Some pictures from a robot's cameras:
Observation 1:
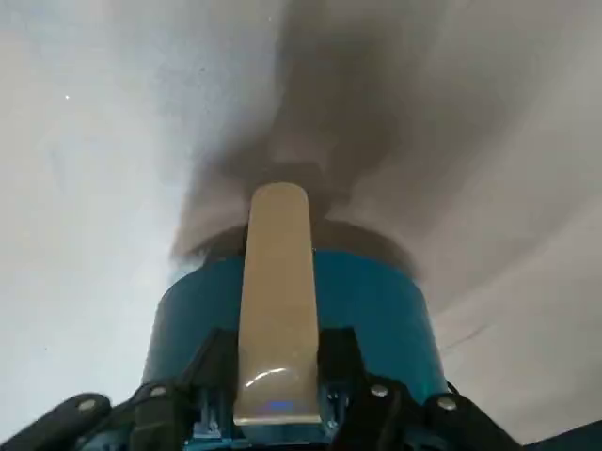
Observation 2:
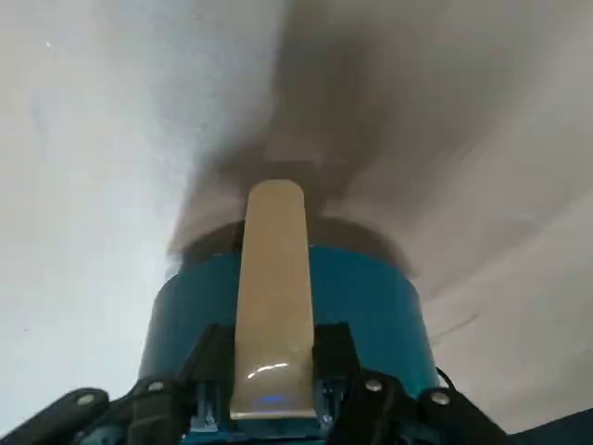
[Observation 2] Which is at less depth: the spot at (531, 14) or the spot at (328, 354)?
The spot at (328, 354)
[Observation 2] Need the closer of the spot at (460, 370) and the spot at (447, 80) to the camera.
The spot at (447, 80)
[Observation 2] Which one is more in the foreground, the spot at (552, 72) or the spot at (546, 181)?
The spot at (552, 72)
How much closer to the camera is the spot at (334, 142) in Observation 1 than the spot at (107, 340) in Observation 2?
178 mm
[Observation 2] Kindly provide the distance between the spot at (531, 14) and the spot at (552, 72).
37 mm
